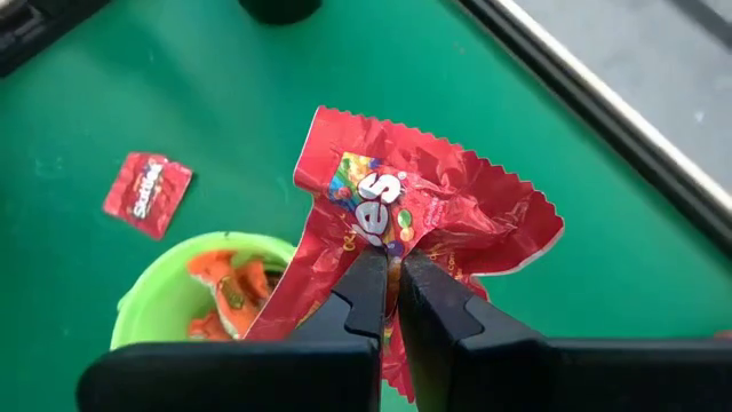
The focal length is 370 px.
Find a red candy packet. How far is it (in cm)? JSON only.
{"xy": [153, 179], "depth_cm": 38.5}
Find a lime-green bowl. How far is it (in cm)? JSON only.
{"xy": [166, 299], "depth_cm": 27.6}
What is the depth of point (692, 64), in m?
1.199
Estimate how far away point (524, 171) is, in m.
0.353
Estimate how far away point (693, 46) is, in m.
1.214
